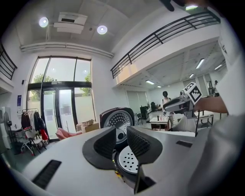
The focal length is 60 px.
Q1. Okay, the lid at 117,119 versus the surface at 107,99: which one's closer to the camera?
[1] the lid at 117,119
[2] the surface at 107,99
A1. 1

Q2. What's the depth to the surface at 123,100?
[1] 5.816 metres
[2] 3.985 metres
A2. 2

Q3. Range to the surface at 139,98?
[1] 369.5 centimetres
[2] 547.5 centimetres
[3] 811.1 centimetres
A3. 2

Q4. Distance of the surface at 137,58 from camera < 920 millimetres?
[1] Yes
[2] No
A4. 2

